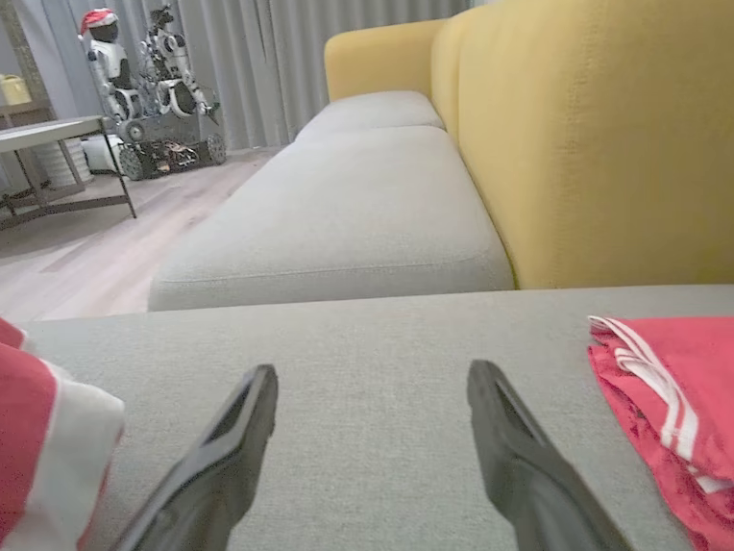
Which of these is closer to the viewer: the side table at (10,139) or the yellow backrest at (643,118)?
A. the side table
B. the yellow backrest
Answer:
B
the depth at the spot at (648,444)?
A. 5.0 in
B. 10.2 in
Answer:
B
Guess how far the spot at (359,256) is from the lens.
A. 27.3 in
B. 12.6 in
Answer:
A
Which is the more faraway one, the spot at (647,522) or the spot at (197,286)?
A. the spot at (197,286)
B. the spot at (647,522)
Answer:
A
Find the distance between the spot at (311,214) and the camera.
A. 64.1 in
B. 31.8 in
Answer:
B
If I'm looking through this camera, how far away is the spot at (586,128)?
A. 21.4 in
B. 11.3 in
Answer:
A
